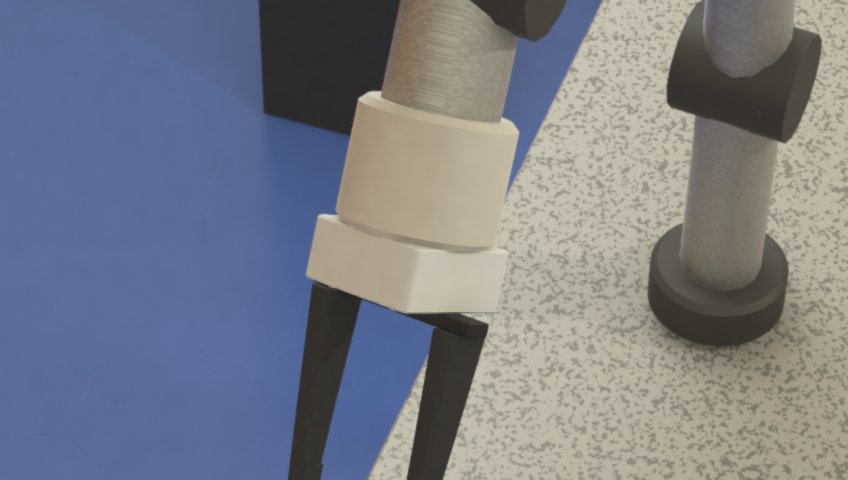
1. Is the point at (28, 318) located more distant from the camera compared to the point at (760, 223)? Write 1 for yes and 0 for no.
1
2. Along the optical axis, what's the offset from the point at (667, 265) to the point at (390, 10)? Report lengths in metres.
1.14 meters
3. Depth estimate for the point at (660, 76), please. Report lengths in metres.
1.83 meters
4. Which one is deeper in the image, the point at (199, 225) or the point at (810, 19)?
the point at (199, 225)
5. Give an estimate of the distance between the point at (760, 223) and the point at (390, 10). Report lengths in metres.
1.23 meters
